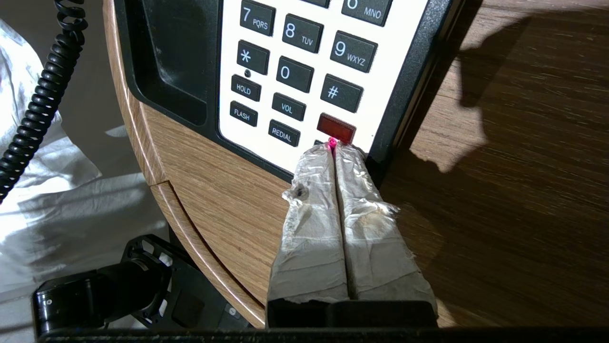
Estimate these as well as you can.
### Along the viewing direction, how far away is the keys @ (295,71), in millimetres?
Close to 110 mm.

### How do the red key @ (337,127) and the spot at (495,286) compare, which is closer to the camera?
The red key @ (337,127) is closer to the camera.

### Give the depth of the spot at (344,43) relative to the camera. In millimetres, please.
It's roughly 98 mm from the lens.

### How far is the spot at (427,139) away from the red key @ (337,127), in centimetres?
4.5 cm or so.

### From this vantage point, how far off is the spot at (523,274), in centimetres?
13.5 cm or so.

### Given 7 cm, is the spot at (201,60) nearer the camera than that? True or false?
false

